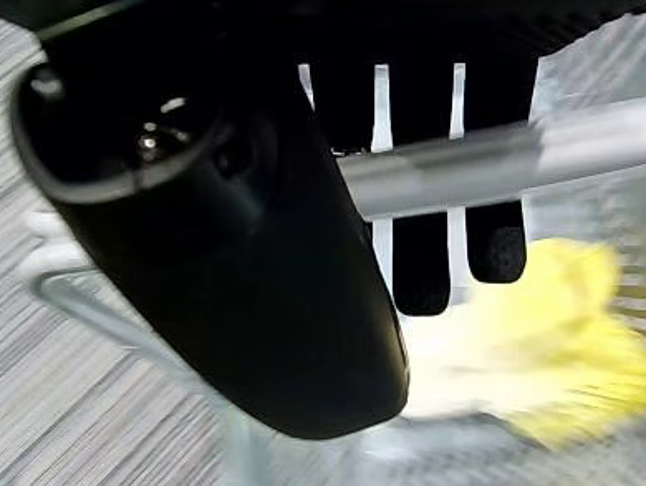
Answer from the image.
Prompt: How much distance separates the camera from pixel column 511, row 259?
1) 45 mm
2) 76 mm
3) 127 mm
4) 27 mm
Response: 3) 127 mm

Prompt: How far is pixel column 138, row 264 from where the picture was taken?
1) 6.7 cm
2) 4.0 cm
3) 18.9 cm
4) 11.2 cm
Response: 1) 6.7 cm

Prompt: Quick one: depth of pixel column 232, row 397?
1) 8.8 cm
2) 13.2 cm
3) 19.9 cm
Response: 1) 8.8 cm

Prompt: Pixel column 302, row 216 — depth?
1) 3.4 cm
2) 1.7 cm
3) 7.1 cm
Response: 3) 7.1 cm

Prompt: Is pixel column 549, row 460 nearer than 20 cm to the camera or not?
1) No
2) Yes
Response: 1) No

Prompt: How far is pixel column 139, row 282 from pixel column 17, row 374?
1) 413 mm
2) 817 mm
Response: 2) 817 mm

